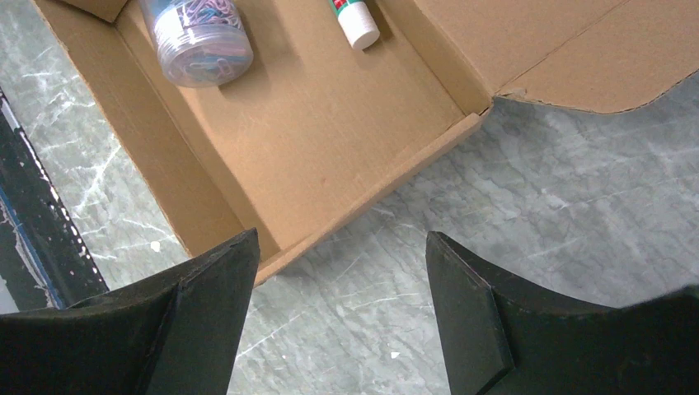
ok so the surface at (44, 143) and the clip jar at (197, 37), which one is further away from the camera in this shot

surface at (44, 143)

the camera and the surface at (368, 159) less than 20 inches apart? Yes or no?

yes

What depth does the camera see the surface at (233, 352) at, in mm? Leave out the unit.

120

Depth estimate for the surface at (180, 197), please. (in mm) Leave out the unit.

242

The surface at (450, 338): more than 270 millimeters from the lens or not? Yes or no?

no

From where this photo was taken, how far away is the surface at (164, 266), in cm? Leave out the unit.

30.5

